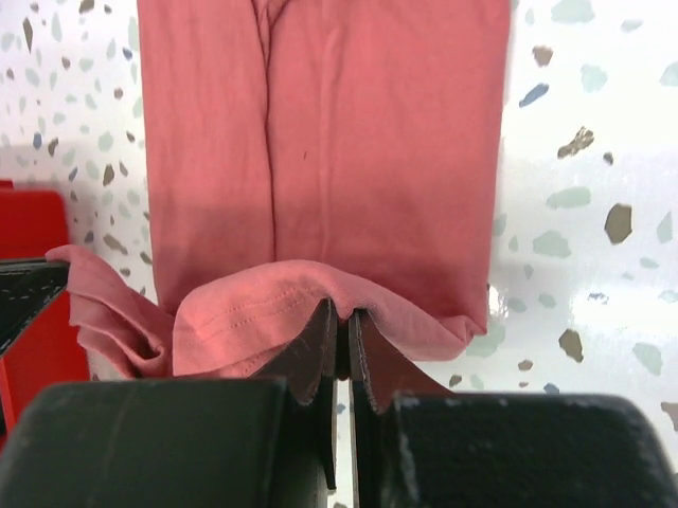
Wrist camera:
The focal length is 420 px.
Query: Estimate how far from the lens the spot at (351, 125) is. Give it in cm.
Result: 26.1 centimetres, roughly.
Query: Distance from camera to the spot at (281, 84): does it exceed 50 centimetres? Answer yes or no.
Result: no
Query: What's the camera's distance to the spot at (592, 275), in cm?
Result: Depth: 22.3 centimetres.
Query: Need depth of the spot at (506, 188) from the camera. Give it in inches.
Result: Estimated at 9.2 inches.
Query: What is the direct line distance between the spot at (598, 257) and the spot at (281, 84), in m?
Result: Looks like 0.219 metres.
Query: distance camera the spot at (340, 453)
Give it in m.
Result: I'd say 0.116 metres.
